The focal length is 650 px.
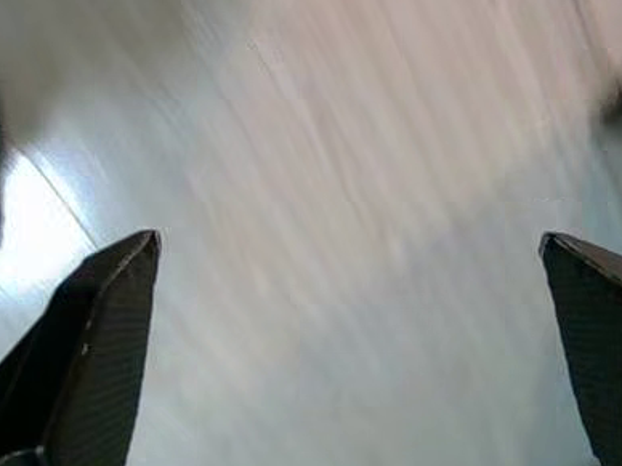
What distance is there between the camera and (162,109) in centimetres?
61.2

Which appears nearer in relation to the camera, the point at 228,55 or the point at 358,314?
the point at 228,55

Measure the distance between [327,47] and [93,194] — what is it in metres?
0.274

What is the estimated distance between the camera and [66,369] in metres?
0.076

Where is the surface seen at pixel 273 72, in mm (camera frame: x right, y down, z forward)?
(-38, -161, 638)

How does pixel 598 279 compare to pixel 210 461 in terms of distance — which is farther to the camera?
pixel 210 461

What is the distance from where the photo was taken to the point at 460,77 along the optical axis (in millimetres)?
714

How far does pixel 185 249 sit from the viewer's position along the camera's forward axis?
670mm

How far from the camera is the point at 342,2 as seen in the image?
0.640 m

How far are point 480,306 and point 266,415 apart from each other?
293 mm

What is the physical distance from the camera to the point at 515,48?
2.382ft

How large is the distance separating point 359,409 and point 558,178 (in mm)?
376

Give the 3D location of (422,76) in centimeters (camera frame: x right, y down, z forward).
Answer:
(12.1, -17.1, 69.6)

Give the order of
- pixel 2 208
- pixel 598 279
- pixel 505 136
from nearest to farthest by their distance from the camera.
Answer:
1. pixel 598 279
2. pixel 2 208
3. pixel 505 136

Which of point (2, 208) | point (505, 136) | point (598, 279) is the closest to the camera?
point (598, 279)

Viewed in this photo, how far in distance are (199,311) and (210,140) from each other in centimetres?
18.8

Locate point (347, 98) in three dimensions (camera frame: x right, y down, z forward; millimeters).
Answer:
(38, -142, 674)

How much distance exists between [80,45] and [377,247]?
384mm

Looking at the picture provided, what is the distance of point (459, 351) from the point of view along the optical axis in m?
0.841

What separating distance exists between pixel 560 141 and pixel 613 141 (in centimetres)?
8.3

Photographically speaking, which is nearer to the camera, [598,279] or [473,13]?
[598,279]

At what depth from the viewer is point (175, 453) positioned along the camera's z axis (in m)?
0.759

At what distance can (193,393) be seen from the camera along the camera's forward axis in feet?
2.422
